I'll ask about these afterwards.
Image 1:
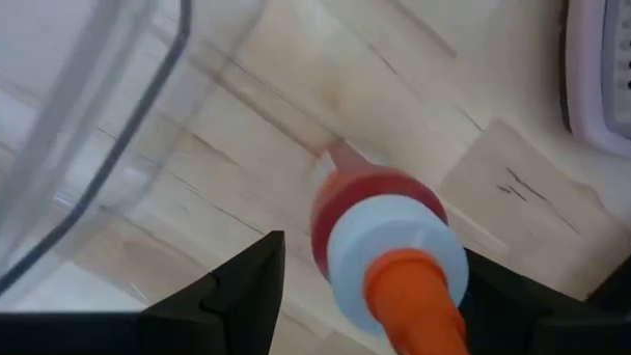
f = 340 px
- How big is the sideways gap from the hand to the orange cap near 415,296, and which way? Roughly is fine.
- Right: 5 mm.
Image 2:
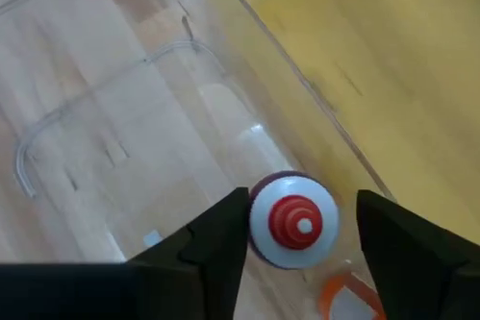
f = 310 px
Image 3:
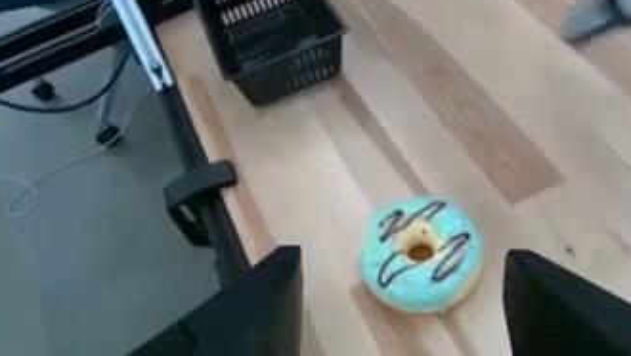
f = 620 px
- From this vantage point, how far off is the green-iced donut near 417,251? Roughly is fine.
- 414 mm.
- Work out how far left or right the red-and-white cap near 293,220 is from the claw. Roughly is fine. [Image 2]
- Left: 5 mm.
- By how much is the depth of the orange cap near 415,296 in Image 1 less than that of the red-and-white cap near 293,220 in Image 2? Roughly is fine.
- 33 mm.
